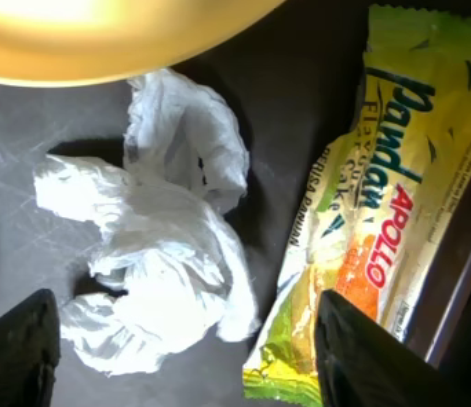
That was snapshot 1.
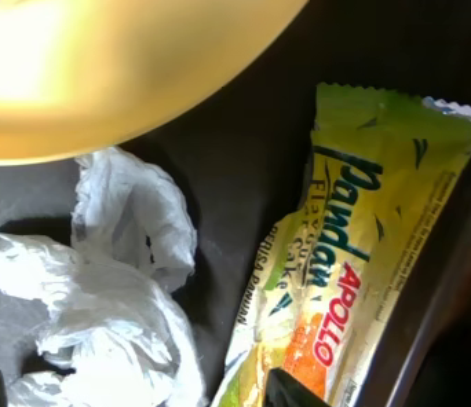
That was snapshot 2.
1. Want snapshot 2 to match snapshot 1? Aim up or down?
Down.
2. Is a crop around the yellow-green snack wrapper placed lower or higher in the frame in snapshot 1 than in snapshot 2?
Higher.
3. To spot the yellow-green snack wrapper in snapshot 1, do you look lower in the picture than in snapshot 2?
No.
